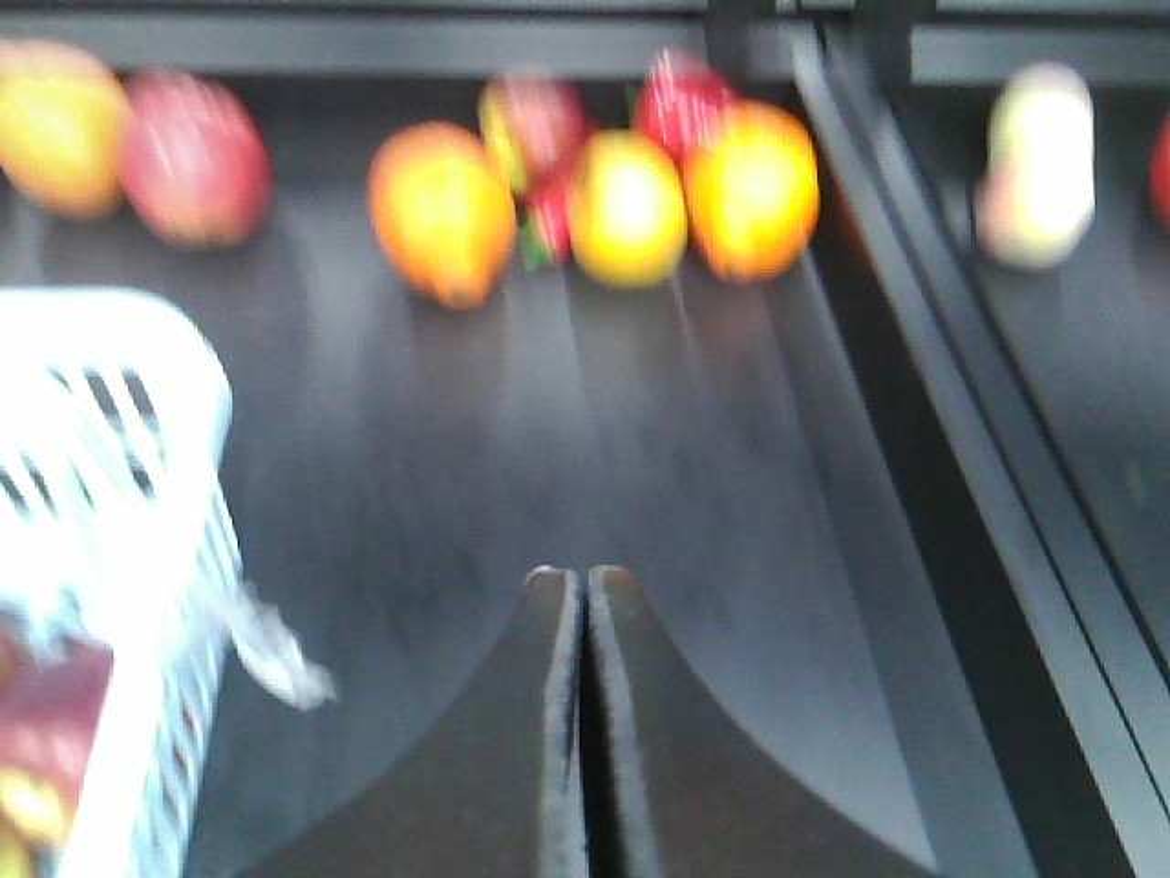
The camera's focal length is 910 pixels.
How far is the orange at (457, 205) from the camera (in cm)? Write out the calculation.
Physical size ≈ 9.3 cm
Opposite edges: (384, 252), (504, 177)
Size in pixels = √((504 - 384)² + (252 - 177)²) = 142 px
Depth = focal length · physical size / size in pixels = 910 · 9.3 / 142 = 59.6 cm
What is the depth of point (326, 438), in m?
0.55
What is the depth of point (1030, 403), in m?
0.52
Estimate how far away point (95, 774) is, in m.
0.29
